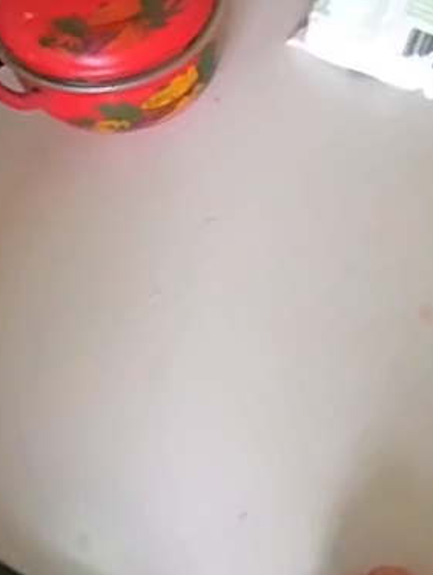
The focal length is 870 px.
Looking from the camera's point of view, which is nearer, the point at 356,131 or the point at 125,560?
the point at 125,560

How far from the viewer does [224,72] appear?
546mm

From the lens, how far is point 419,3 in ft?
1.599

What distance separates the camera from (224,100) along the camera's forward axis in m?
0.541

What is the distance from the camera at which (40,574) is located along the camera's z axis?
1.475 ft

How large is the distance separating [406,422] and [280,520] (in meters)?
0.080

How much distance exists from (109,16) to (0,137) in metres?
0.135

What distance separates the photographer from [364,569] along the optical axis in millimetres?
440

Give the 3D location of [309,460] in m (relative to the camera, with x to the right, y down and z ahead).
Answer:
(0.049, 0.088, 0.460)

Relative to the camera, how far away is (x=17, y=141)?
1.825 feet

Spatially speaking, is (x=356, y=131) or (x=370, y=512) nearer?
(x=370, y=512)

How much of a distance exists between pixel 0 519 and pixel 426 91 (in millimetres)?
332

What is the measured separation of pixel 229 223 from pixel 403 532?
0.195 metres

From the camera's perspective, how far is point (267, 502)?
0.459m

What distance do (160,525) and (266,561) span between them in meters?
0.057

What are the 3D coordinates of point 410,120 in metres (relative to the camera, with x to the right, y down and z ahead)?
(0.118, -0.101, 0.512)

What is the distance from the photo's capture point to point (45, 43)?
1.512 ft

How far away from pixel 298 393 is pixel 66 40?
8.84 inches

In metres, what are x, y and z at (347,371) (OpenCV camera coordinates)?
(0.070, 0.045, 0.469)

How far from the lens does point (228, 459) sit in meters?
0.470
